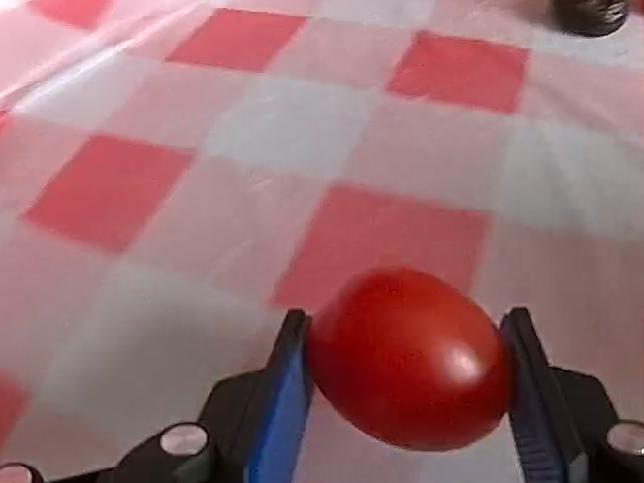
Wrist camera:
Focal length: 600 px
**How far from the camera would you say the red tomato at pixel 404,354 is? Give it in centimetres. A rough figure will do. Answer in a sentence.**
The depth of the red tomato at pixel 404,354 is 10 centimetres.

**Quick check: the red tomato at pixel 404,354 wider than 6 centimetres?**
No.

